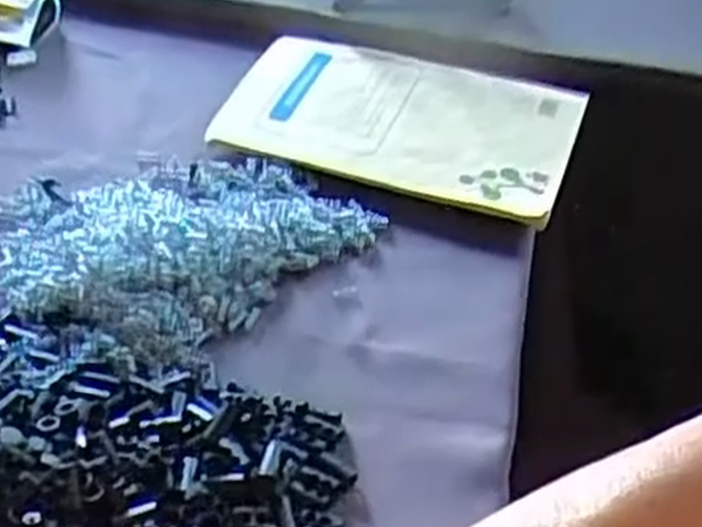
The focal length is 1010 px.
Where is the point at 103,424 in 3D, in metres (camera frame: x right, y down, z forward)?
(-0.107, 0.070, 0.440)

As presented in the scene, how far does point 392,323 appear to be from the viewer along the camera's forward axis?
516 millimetres

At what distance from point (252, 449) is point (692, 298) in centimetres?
43.6

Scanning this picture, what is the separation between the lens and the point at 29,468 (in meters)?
0.41

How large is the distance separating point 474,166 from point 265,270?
5.84 inches

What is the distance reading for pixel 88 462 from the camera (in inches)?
16.18

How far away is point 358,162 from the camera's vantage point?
591 mm

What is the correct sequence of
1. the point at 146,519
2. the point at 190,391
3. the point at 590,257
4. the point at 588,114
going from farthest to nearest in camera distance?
the point at 590,257 → the point at 588,114 → the point at 190,391 → the point at 146,519

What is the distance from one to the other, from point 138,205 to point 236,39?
0.20 m

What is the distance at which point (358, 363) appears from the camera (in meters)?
0.50

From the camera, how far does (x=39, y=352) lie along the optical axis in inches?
19.01

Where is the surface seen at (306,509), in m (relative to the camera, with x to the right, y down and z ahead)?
(-0.019, 0.104, 0.426)

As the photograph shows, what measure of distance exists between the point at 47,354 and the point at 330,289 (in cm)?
14.4

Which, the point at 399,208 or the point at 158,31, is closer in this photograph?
the point at 399,208

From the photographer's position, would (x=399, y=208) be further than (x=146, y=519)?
Yes

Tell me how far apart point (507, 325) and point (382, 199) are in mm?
108

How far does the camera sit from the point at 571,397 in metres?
0.79

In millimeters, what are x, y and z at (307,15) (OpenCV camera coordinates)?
(-29, -170, 694)

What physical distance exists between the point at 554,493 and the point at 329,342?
0.18 metres

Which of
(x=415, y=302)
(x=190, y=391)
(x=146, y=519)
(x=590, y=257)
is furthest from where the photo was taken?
(x=590, y=257)

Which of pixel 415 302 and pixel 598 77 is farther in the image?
pixel 598 77

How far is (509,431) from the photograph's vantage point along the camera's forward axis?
47.3 centimetres

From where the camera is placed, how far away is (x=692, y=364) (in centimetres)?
79.1
